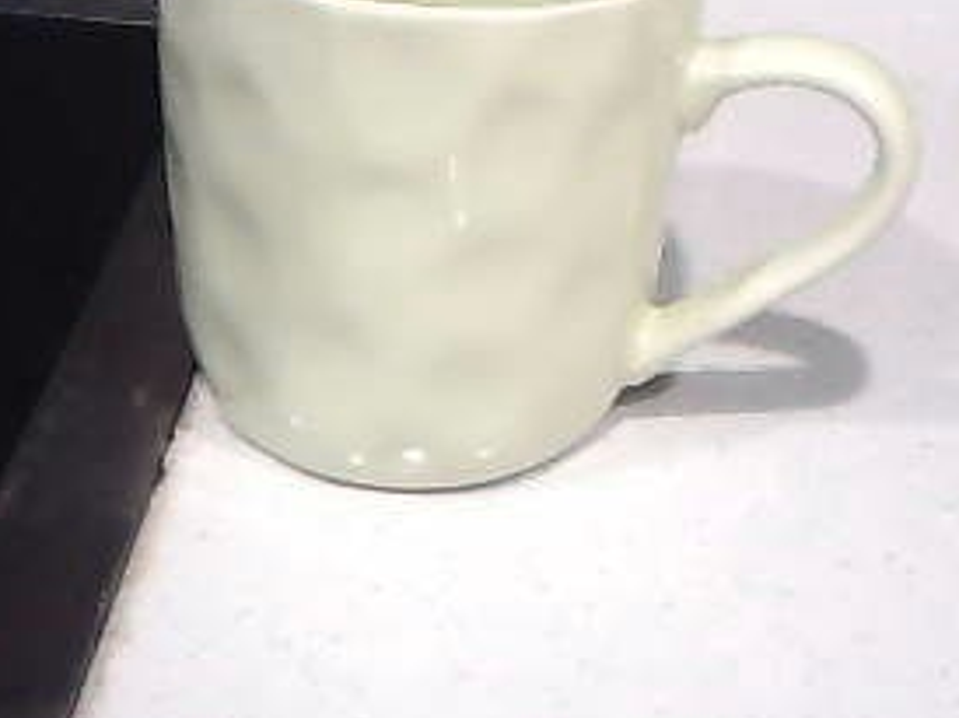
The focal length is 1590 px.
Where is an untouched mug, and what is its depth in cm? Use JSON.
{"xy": [439, 64], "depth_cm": 23.3}
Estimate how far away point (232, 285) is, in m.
0.262
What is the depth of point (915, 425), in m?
0.304
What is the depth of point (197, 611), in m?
0.248
